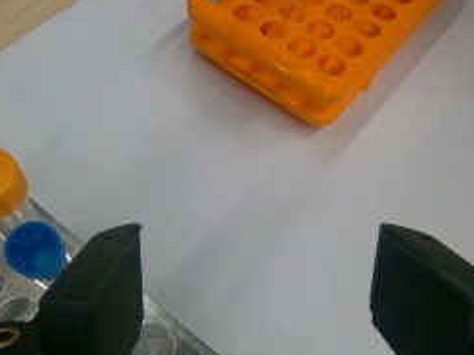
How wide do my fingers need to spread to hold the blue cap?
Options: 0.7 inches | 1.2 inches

0.7 inches

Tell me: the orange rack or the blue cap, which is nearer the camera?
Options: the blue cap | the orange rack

the blue cap

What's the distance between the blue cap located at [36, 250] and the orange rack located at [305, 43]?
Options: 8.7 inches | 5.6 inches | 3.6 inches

8.7 inches

